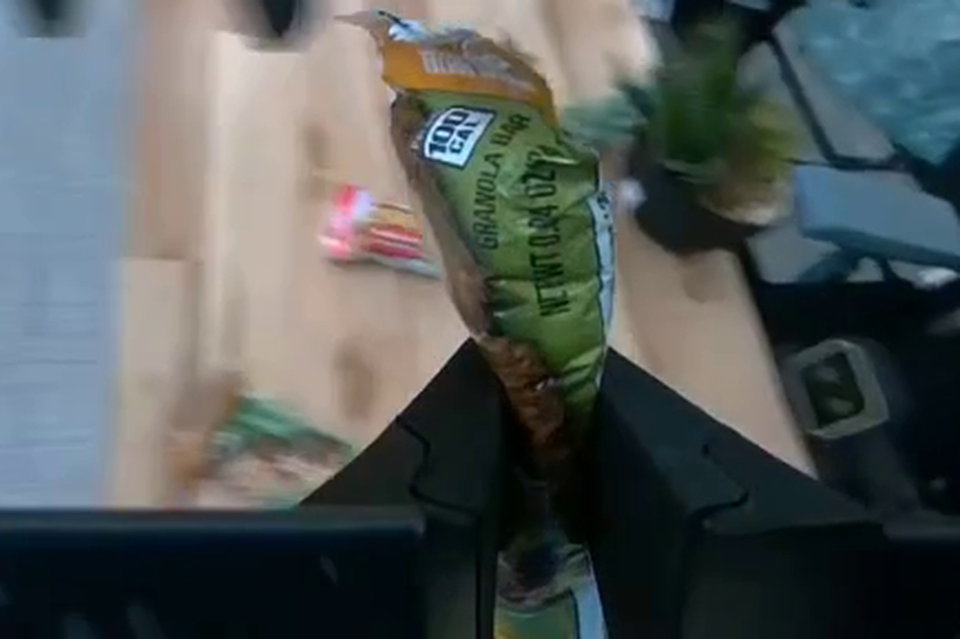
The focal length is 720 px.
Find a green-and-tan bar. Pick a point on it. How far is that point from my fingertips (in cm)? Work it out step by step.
Where the fingertips would meet: pixel (547, 373), depth: about 11.0 cm
Green-and-tan bar: pixel (520, 222), depth: about 8.3 cm
Forward = object depth - fingertip depth = 8.3 - 11.0 = -2.7 cm
Right of the fingertips: about -0.5 cm
Down from the fingertips: about -2.2 cm
Distance = sqrt(forward^2 + right^2 + down^2) = sqrt((-2.7)^2 + (-0.5)^2 + (-2.2)^2) = 3.5 cm
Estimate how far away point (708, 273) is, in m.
0.453
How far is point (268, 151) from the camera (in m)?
0.364
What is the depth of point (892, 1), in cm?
253.0
